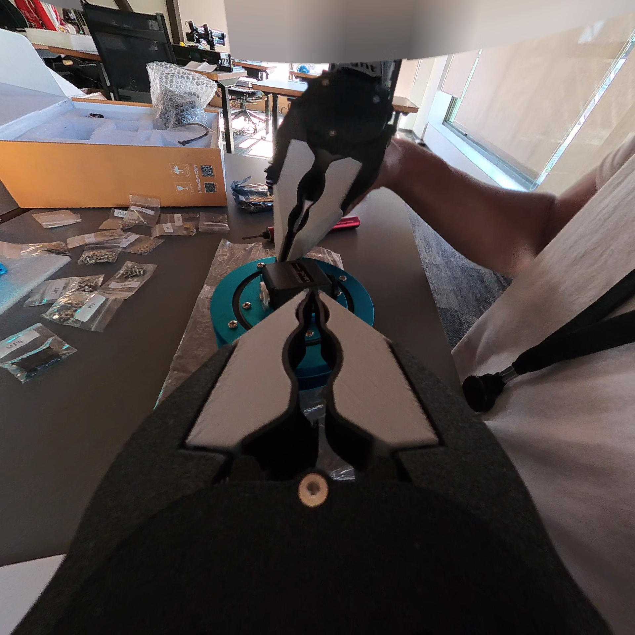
Input: Please report the distance between the lens and point (443,275). (in m)
Output: approx. 1.802 m
Input: I'm checking: point (591,536) further than 0.06 m from the camera? Write 1 for yes and 0 for no.
Output: 1
Input: Which one is more in the foreground, point (142,180) or point (633,59)?
Output: point (142,180)
Input: Point (55,203) and point (525,285): which one is nearer to the camera?
Output: point (525,285)
Input: how far apart point (633,59) and point (55,203)
(in m)
Output: approx. 2.785 m
